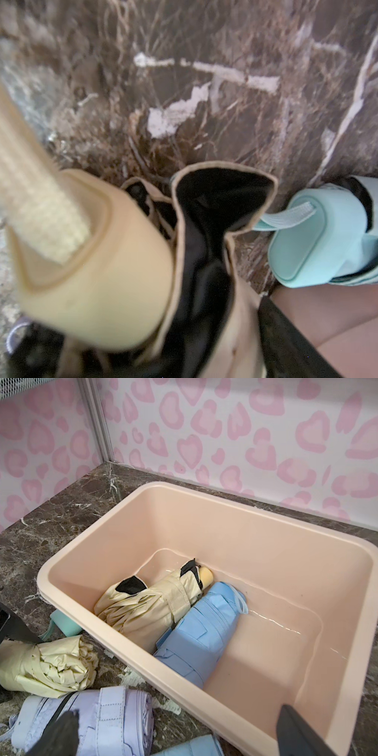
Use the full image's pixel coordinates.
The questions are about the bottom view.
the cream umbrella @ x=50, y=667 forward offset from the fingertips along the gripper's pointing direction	6.0 inches
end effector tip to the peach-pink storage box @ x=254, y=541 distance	10.3 inches
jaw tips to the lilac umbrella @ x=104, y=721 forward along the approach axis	4.4 inches
